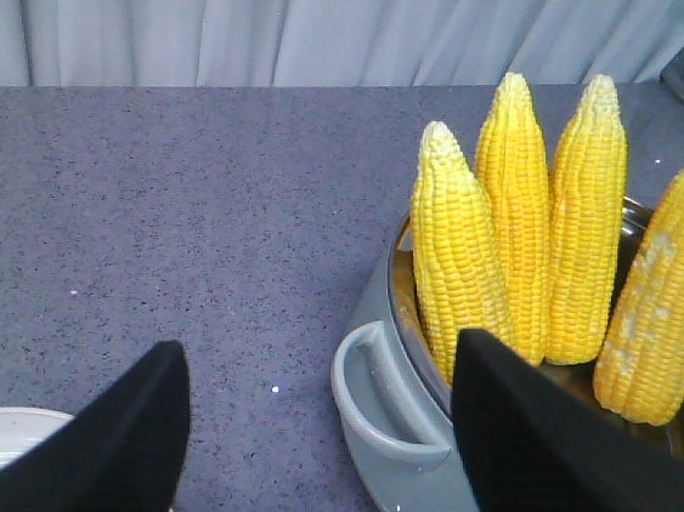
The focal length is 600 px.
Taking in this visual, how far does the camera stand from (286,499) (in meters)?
0.368

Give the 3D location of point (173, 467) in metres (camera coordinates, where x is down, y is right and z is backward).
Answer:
(0.037, -0.030, -0.108)

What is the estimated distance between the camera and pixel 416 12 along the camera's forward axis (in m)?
0.664

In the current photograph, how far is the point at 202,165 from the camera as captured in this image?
1.797 ft

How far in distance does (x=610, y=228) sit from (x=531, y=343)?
0.084m

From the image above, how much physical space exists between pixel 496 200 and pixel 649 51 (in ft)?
2.021

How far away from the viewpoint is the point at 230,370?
41.6 centimetres

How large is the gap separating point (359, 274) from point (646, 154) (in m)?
0.439

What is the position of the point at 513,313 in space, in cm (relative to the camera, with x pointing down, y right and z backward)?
(3.4, 10.0, -36.2)

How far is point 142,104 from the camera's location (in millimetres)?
587

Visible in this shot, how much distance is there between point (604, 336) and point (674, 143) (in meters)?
0.485

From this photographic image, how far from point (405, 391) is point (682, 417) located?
0.700ft

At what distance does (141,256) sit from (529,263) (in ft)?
0.929

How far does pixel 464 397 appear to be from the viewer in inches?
4.51

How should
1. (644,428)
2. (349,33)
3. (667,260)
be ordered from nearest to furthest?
(667,260)
(644,428)
(349,33)

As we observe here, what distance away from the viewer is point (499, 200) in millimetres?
358

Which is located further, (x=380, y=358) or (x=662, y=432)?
(x=662, y=432)

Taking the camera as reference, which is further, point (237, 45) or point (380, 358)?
point (237, 45)

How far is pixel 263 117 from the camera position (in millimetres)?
619

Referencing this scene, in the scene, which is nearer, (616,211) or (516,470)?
(516,470)

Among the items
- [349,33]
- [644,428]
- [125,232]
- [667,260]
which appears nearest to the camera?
[667,260]

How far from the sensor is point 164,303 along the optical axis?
1.438 ft

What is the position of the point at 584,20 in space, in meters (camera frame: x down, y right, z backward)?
(-0.295, 0.302, -0.756)
